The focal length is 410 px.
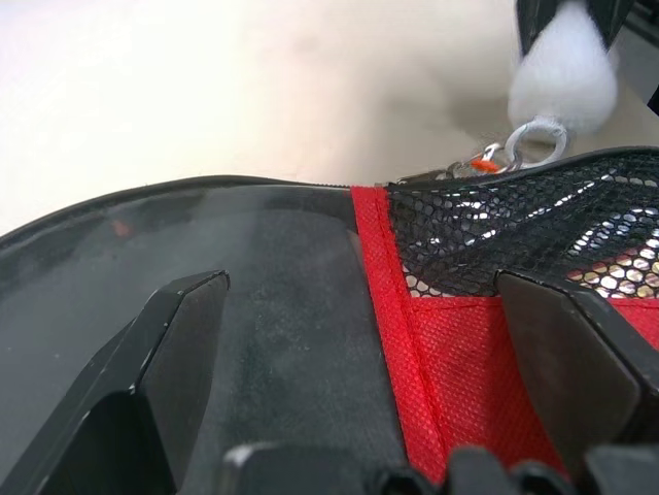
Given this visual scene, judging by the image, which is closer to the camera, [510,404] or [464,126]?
[510,404]

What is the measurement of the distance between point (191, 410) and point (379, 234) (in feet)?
0.24

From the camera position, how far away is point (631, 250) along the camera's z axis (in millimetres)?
112

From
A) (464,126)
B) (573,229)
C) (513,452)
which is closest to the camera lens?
(513,452)

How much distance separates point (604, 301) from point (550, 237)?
46 mm

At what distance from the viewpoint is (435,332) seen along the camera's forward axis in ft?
0.33

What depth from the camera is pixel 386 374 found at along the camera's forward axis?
0.10 m

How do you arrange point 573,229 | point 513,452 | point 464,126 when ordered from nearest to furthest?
point 513,452, point 573,229, point 464,126

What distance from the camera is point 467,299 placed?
10.5cm

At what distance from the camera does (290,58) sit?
24.9 centimetres

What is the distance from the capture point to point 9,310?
0.13 m

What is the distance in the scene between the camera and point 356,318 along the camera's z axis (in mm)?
109

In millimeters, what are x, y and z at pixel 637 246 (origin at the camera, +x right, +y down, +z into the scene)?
(86, 0, 112)

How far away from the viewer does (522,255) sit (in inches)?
4.45

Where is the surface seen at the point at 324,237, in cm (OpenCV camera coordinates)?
(-0.2, -0.3, 12.7)

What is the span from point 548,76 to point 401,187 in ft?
0.20

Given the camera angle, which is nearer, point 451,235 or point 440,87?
point 451,235

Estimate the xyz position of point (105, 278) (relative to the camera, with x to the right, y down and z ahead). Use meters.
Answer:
(-0.076, 0.010, 0.136)

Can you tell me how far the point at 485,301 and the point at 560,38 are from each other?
94mm

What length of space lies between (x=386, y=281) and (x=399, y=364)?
2.4 centimetres

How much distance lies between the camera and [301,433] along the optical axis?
95 mm

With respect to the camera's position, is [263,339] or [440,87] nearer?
[263,339]

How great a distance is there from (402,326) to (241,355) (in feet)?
0.15
